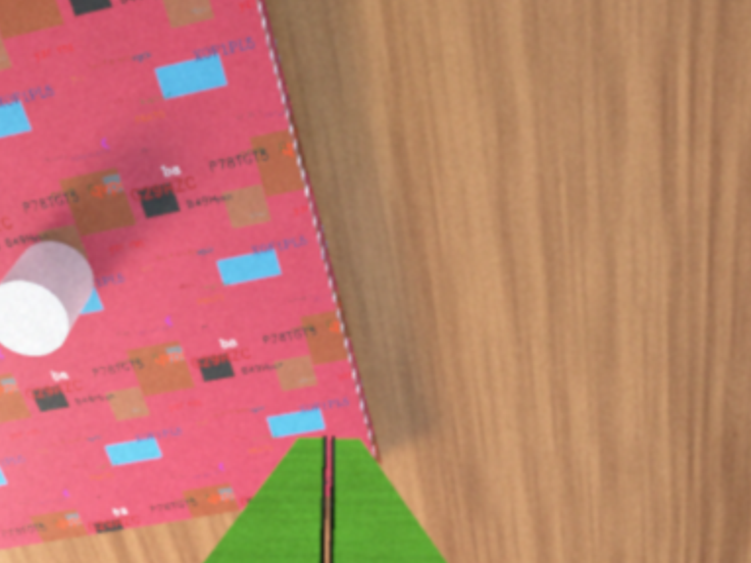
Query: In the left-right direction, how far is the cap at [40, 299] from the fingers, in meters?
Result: 0.083 m to the left
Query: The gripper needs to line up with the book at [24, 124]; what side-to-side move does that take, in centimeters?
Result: 8.9 cm to the left
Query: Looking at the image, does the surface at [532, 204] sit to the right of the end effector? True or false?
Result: true
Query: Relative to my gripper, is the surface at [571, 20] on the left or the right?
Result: right
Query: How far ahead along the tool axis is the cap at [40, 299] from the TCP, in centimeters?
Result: approximately 9.9 cm
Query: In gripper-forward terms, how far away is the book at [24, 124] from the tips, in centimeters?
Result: approximately 13.0 cm
